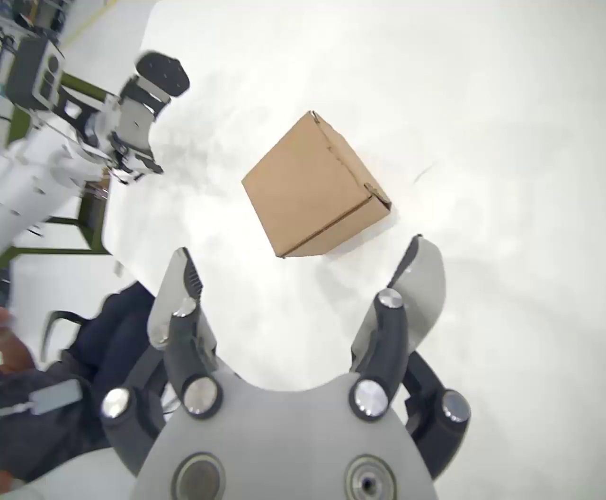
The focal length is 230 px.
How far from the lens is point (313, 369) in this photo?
250 millimetres

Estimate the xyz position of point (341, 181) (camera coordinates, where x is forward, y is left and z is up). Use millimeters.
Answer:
(161, -33, 40)

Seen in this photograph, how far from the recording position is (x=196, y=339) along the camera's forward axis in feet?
0.243

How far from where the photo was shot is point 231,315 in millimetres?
318

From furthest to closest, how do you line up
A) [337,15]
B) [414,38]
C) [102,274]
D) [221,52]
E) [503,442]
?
[102,274]
[221,52]
[337,15]
[414,38]
[503,442]

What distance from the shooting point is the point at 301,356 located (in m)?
0.259

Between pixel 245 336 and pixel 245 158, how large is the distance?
24.5 cm

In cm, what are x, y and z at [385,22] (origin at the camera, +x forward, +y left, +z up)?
(21.9, -9.5, 22.5)

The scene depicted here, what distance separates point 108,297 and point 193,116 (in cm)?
65.1

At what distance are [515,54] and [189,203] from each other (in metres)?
0.429

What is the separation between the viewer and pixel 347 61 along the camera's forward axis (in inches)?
9.46

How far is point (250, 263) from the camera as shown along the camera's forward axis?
0.991 feet

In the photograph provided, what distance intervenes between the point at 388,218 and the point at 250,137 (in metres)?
0.215

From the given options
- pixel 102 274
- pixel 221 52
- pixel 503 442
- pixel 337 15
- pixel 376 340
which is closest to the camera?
pixel 376 340

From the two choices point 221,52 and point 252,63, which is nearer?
point 252,63

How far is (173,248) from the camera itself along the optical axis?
390 mm

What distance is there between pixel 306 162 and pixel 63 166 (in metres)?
0.372

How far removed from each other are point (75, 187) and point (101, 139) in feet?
0.463

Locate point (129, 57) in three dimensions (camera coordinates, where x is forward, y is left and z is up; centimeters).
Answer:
(178.3, 141.1, 153.8)

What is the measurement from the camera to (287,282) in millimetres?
272

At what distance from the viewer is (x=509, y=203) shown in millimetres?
165

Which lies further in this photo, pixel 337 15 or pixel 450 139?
pixel 337 15

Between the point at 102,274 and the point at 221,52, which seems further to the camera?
the point at 102,274
